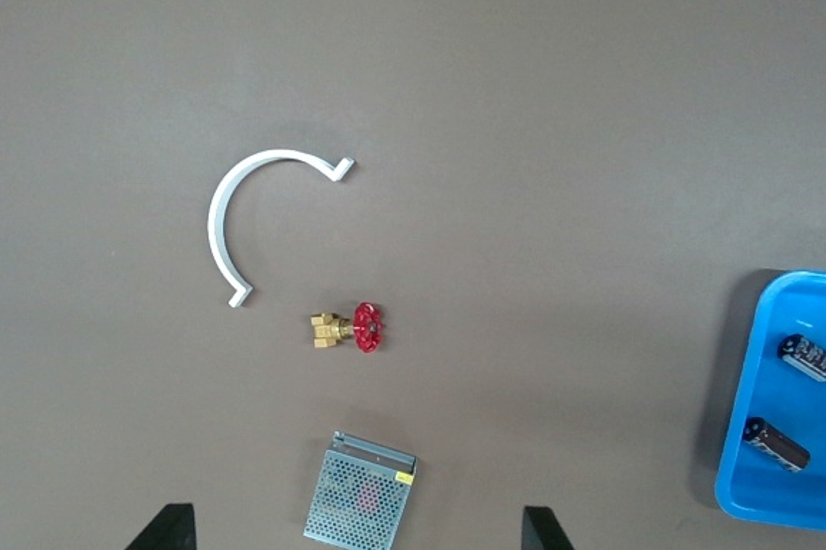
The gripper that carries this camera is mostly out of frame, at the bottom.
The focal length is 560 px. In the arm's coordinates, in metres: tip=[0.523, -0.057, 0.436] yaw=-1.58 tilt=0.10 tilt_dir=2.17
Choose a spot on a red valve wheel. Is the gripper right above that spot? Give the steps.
Red valve wheel: pixel (367, 320)
Spot straight below the gripper: (419, 324)
Gap right in the image: about -0.050 m
Gap up in the image: about 0.011 m
Image right, in the arm's axes = (cos(yaw), sin(yaw)) = (cos(-1.58), sin(-1.58)) = (-0.009, -1.000)
Image up, in the arm's axes = (-sin(yaw), cos(yaw)) = (1.000, -0.009)
Move = gap right * image right + gap up * image up = -0.050 * (-0.009, -1.000) + 0.011 * (1.000, -0.009) = (0.011, 0.050) m
New position = tip + move = (0.523, -0.057) + (0.011, 0.050) = (0.534, -0.007) m
Length of the move = sqrt(0.011^2 + 0.050^2) = 0.051 m
Lined up (within 0.02 m)? 0.051 >= 0.02, so no
